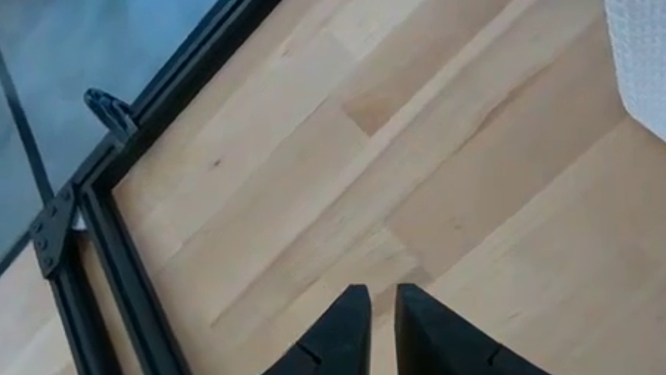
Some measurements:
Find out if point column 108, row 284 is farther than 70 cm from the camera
no
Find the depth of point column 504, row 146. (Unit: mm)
Around 259 mm.
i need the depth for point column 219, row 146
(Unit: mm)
I'd estimate 358 mm.
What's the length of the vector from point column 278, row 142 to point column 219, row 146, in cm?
Roughly 5.3 cm.
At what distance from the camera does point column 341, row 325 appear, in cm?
Estimated at 8.0 cm.
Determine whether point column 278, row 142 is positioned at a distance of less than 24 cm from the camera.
no
